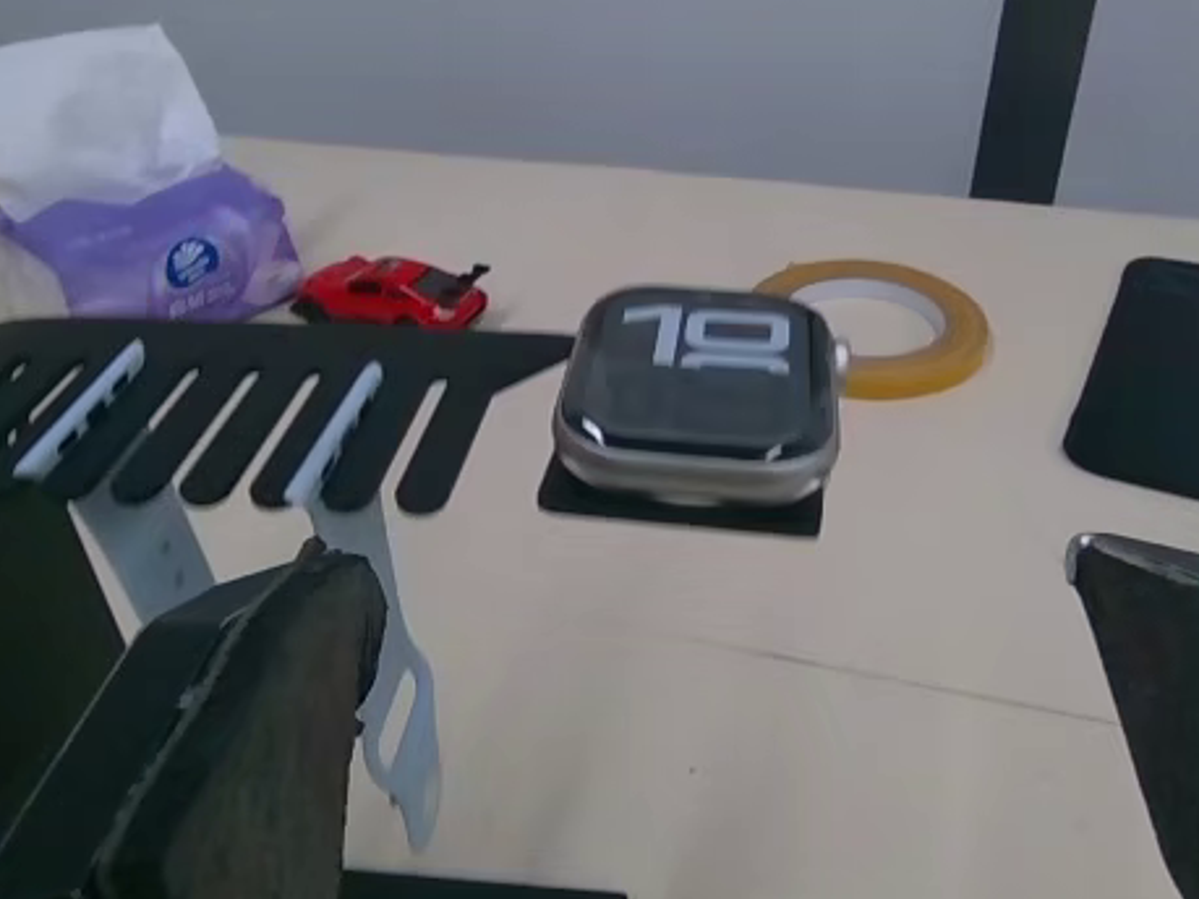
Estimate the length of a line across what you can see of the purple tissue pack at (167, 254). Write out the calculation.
Real size ≈ 13.6 cm
Edge pixels: (2, 285), (285, 232)
Size in pixels = sqrt((285 - 2)^2 + (285 - 232)^2) = 288 px
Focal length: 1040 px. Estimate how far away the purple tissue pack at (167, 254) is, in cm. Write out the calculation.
Depth = focal length * real size / size in pixels = 1040 * 13.6 / 288 = 49.1 cm
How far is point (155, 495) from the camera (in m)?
0.138
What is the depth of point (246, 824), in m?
0.066
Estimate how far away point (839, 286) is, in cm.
51.9
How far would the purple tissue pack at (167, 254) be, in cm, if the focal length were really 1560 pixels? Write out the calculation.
Depth = focal length * real size / size in pixels = 1560 * 13.6 / 288 = 73.7 cm
